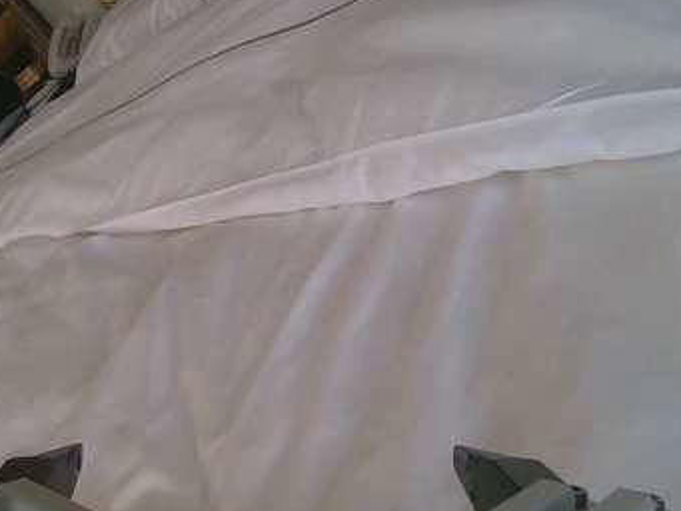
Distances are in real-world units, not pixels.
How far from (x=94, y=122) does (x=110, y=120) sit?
2.24 inches

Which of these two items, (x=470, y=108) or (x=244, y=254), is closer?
(x=470, y=108)

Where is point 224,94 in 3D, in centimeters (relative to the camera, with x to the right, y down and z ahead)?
(-10.4, -14.3, 69.5)

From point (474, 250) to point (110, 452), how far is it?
0.255 m

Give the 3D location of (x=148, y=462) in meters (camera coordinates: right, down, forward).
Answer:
(-0.113, 0.122, 0.448)

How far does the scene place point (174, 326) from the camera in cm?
52.8

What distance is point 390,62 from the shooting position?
0.515m

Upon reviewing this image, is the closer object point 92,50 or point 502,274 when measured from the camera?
point 502,274

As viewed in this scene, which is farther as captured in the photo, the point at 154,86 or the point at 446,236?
the point at 154,86

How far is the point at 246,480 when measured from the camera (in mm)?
394

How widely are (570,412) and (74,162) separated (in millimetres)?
720

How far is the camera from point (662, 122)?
36.6 cm

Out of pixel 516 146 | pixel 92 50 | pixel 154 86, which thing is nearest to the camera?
pixel 516 146

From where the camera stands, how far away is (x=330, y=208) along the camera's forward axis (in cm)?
53.4

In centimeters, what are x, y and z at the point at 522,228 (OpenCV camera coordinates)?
(8.7, -1.3, 39.7)

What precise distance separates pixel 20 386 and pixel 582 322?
19.34 inches

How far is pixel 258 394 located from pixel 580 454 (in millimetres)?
193

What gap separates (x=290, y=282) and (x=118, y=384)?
14.3cm

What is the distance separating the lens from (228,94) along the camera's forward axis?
0.688 meters

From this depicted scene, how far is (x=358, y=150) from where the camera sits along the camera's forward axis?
1.619ft

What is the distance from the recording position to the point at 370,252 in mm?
466

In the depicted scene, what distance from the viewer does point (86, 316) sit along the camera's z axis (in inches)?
25.91

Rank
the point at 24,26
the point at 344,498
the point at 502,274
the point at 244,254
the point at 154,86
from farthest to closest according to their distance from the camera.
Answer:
the point at 24,26, the point at 154,86, the point at 244,254, the point at 502,274, the point at 344,498
